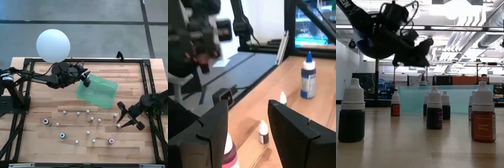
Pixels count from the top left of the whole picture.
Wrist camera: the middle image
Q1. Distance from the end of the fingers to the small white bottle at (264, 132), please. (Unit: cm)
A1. 21.6 cm, roughly.

